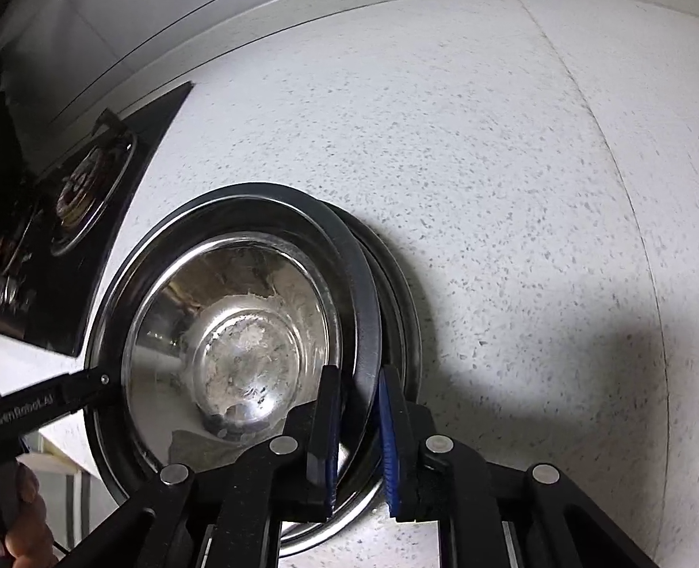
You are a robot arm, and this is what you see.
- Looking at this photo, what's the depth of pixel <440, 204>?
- Roughly 197 millimetres from the viewpoint.
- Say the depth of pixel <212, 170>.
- The depth is 292 millimetres.
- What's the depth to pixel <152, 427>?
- Close to 163 millimetres.
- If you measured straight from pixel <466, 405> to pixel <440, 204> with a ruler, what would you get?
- approx 113 millimetres
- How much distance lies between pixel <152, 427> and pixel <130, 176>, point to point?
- 320 millimetres
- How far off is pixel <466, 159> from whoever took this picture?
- The depth is 205 millimetres.
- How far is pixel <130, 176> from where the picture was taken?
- The camera is 351 millimetres from pixel <130, 176>.
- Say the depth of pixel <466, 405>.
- 149 millimetres.
